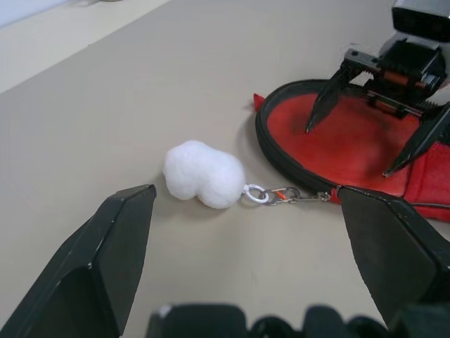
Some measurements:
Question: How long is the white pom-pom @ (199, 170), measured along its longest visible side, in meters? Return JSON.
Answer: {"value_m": 0.059}

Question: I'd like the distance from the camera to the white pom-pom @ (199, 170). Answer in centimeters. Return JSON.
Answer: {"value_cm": 19.3}

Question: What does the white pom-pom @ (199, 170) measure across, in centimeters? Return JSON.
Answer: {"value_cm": 3.7}

